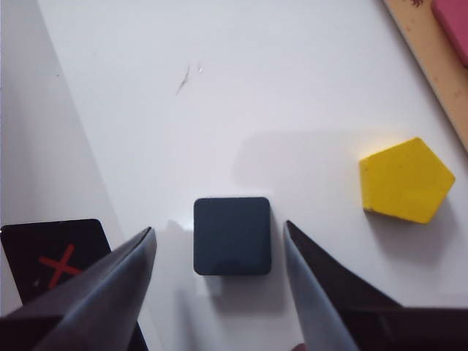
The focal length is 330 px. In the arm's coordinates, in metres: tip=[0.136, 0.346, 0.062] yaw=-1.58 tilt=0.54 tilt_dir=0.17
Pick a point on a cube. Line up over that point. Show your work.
Cube: at (232, 235)
Spot straight below the gripper: (218, 233)
Offset right in the picture: about 0.006 m
Offset up in the picture: about -0.001 m
Picture right, in the arm's axes = (cos(yaw), sin(yaw)) = (cos(-1.58), sin(-1.58)) = (-0.009, -1.000)
Picture up, in the arm's axes = (-sin(yaw), cos(yaw)) = (1.000, -0.009)
Move = offset right * picture right + offset up * picture up = 0.006 * (-0.009, -1.000) + (-0.001) * (1.000, -0.009) = (-0.001, -0.006) m
New position = tip + move = (0.136, 0.346) + (-0.001, -0.006) = (0.135, 0.340) m
Length of the move = sqrt((-0.001)^2 + (-0.006)^2) = 0.006 m
Lined up before the move (within 0.02 m)? 0.006 < 0.02, so yes
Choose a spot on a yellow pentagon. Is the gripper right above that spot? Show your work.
Yellow pentagon: at (406, 180)
Spot straight below the gripper: (218, 233)
Offset right in the picture: about 0.075 m
Offset up in the picture: about 0.027 m
Picture right, in the arm's axes = (cos(yaw), sin(yaw)) = (cos(-1.58), sin(-1.58)) = (-0.009, -1.000)
Picture up, in the arm's axes = (-sin(yaw), cos(yaw)) = (1.000, -0.009)
Move = offset right * picture right + offset up * picture up = 0.075 * (-0.009, -1.000) + 0.027 * (1.000, -0.009) = (0.026, -0.075) m
New position = tip + move = (0.136, 0.346) + (0.026, -0.075) = (0.162, 0.271) m
Length of the move = sqrt(0.026^2 + (-0.075)^2) = 0.079 m
Lined up (within 0.02 m)? 0.079 >= 0.02, so no
